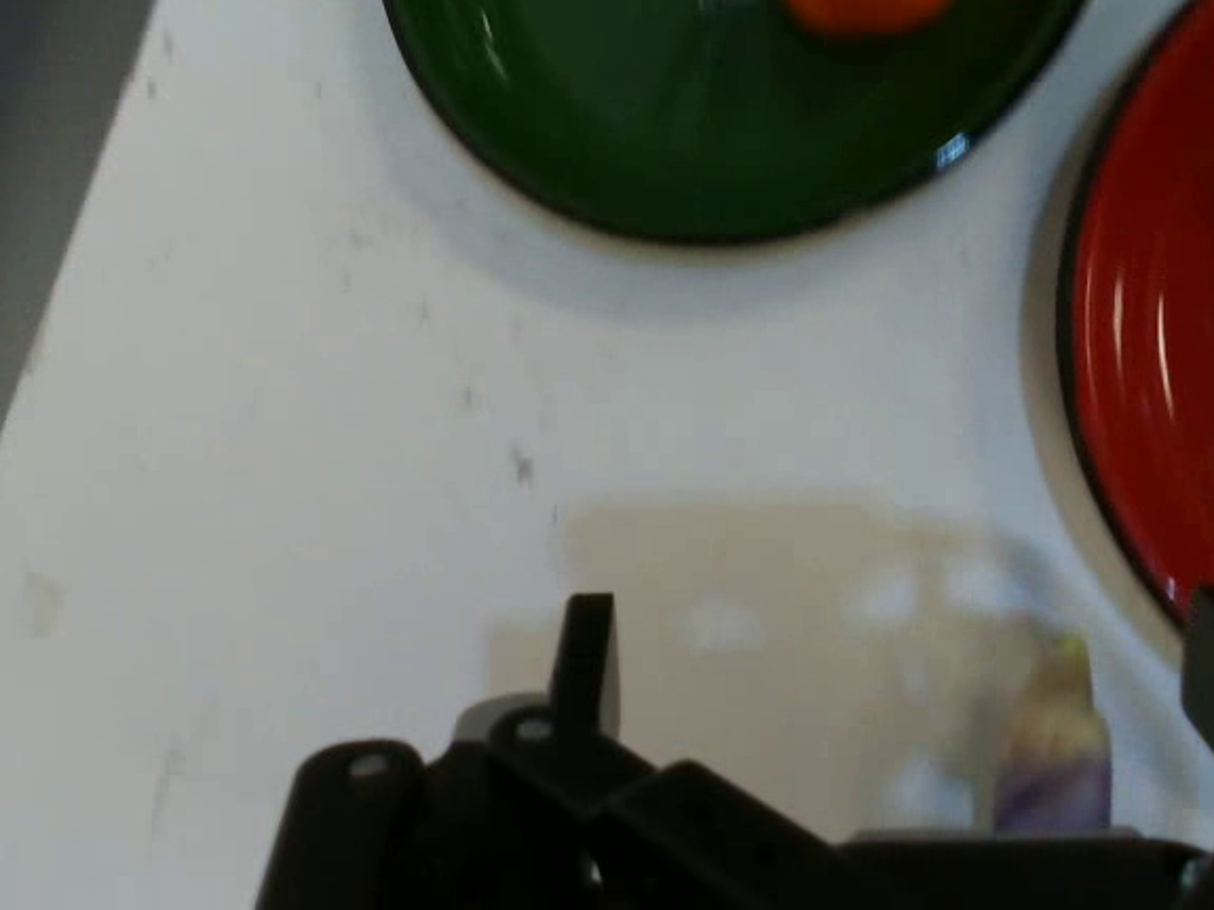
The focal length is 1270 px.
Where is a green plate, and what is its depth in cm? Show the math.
Pixel: (596, 129)
Opposite edges: (410, 70), (1039, 70)
Apparent size = 1039 - 410 = 629 px
Real size ≈ 18.6 cm
Depth = focal length * real size / apparent size = 1270 * 18.6 / 629 = 37.6 cm
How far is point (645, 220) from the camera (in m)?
0.384
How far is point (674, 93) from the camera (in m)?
0.404
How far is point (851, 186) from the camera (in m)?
0.373
